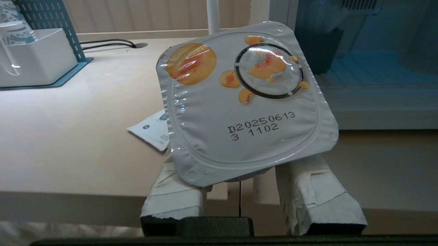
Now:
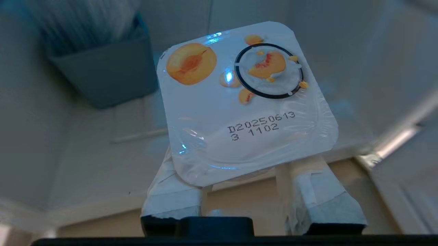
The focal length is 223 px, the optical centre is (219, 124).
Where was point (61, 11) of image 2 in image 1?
[306, 11]
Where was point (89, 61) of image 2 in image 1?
[310, 38]
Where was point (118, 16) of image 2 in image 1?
[333, 16]
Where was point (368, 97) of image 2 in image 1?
out of view
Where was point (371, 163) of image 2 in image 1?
out of view
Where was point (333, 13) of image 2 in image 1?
out of view
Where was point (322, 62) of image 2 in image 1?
out of view
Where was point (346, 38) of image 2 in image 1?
out of view
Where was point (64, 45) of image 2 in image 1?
[297, 29]
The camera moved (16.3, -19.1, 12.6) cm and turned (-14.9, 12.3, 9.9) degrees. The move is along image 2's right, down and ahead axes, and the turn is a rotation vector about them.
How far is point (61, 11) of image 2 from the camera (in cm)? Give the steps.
Same point in image 1: (306, 11)
Lens distortion: small
With the camera's turn undone = (306, 11) rotated by (14.9, -12.3, -9.9) degrees = (237, -78)
Disparity in x = 237 - 61 = 176 px
Pixels from centre = 237 - 219 = 18 px
Depth = (focal length * move right - pixels from centre * move ahead) / disparity = (223 * 16.3 - 18 * 12.6) / 176 = (3634.9 - 226.8) / 176 = 3408.1 / 176 = 19.4 cm
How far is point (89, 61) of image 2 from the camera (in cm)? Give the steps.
Same point in image 1: (310, 38)
Lens distortion: small
With the camera's turn undone = (310, 38) rotated by (14.9, -12.3, -9.9) degrees = (245, -42)
Disparity in x = 245 - 89 = 156 px
Pixels from centre = 245 - 219 = 26 px
Depth = (focal length * move right - pixels from centre * move ahead) / disparity = (223 * 16.3 - 26 * 12.6) / 156 = (3634.9 - 327.6) / 156 = 3307.3 / 156 = 21.2 cm
